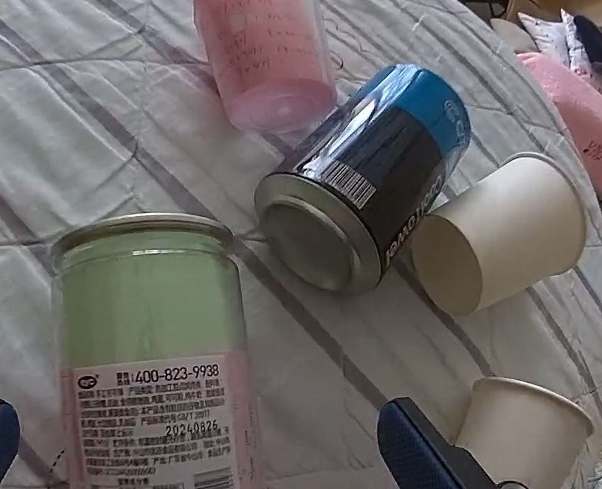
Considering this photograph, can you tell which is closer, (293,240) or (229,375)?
(229,375)

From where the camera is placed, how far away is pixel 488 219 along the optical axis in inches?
7.59

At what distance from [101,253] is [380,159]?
0.363 feet

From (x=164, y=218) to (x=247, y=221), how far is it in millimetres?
79

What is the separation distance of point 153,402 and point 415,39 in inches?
12.36

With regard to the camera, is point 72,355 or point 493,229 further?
point 493,229

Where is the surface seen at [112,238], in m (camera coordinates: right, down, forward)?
(-0.056, -0.002, 0.122)

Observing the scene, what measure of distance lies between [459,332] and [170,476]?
175 millimetres

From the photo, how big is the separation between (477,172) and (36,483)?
304mm

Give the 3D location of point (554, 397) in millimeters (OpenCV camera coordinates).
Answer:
(115, 61, 158)

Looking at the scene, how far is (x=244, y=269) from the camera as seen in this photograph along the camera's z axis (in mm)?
196

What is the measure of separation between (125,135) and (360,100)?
0.116 m

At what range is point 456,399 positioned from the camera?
213 millimetres

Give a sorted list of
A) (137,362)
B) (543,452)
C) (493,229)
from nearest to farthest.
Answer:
(137,362) < (543,452) < (493,229)

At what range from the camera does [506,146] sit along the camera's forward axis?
300 millimetres

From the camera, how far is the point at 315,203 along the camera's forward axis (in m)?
0.160

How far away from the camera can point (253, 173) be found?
0.215 meters

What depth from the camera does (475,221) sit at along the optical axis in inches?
7.52

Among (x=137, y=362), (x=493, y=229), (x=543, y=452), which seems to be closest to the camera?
(x=137, y=362)

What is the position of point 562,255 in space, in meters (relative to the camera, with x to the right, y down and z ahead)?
(0.147, 0.003, 0.209)

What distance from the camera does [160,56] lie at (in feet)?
0.728

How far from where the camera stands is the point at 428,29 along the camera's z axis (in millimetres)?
319

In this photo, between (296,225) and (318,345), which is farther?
(318,345)
